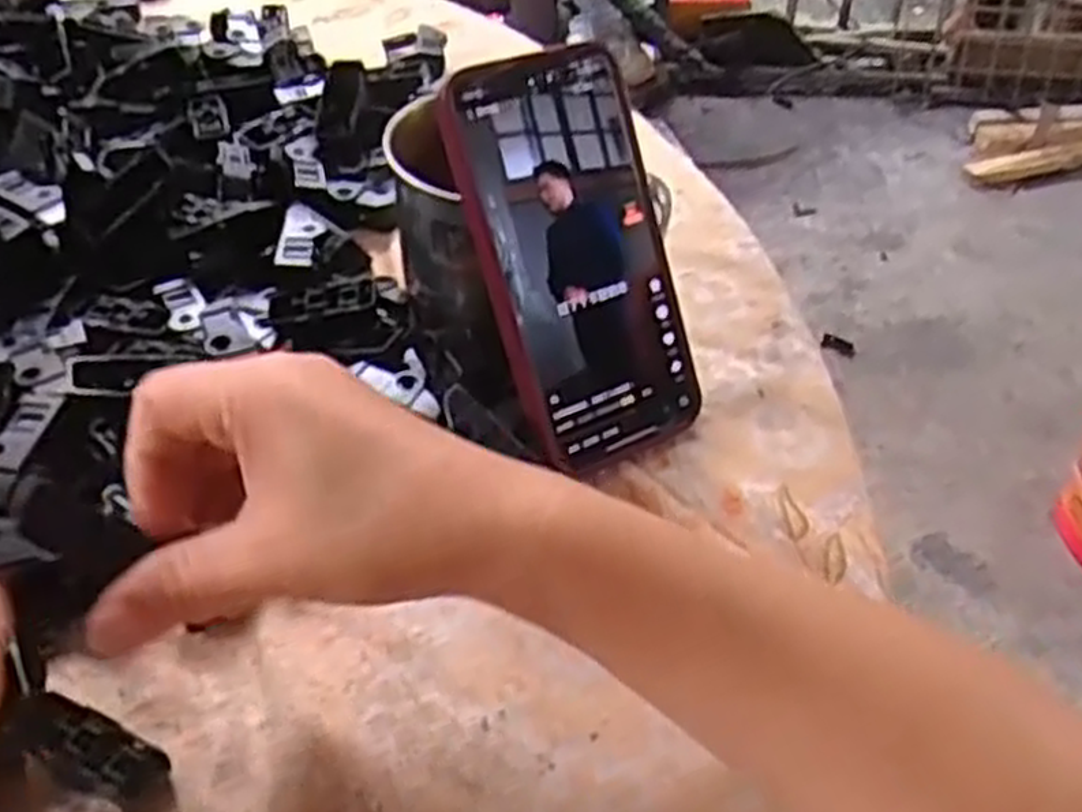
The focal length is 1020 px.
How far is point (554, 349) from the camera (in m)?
0.40
